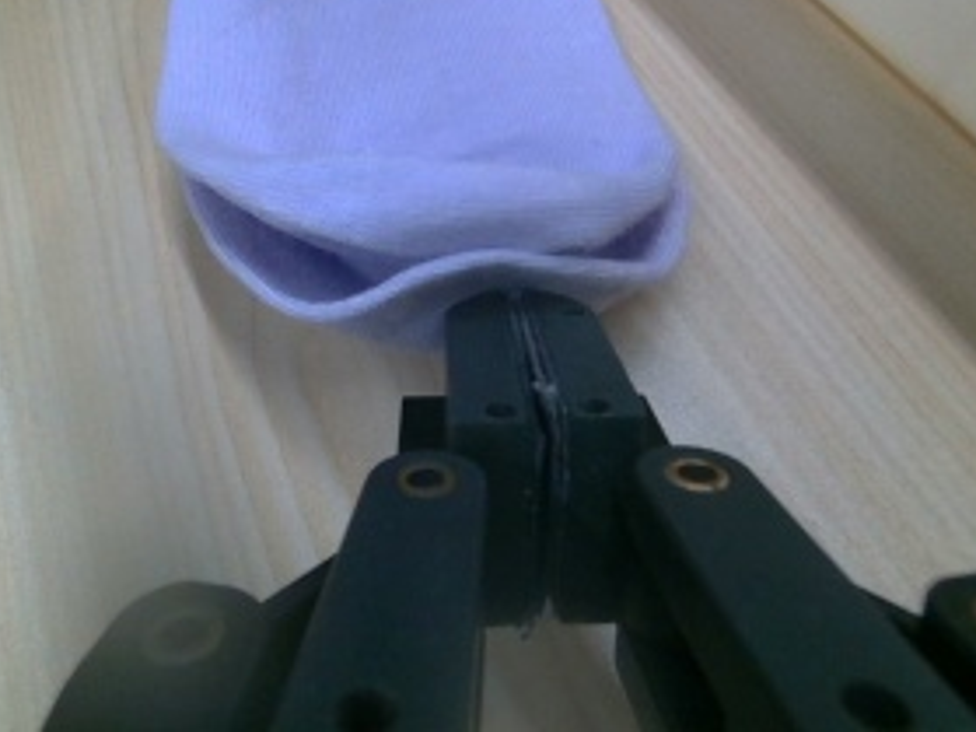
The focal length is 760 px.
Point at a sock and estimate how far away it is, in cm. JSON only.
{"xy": [414, 138], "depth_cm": 11.5}
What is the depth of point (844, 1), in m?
0.135
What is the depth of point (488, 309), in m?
0.085
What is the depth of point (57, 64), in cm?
15.3
